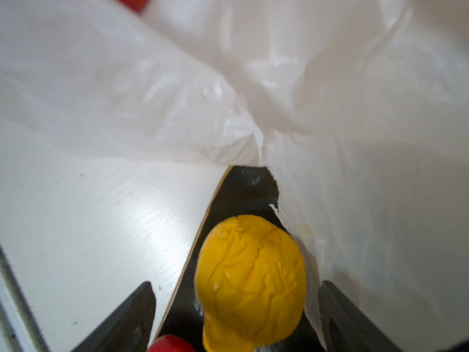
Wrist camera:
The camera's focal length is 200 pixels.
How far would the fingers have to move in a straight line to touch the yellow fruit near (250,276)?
It's 1.0 cm.
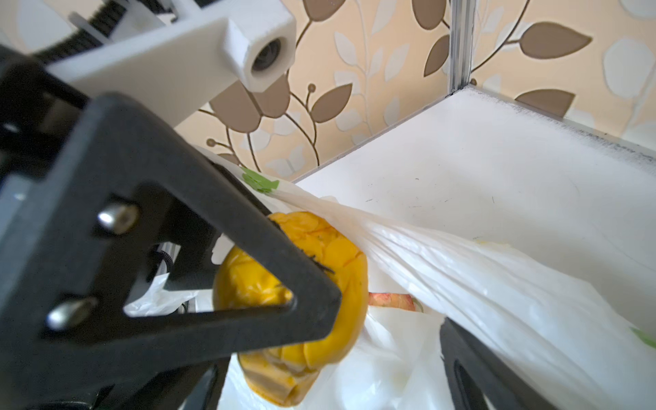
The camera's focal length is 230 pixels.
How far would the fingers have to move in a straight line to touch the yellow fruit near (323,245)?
It's 3.5 cm.
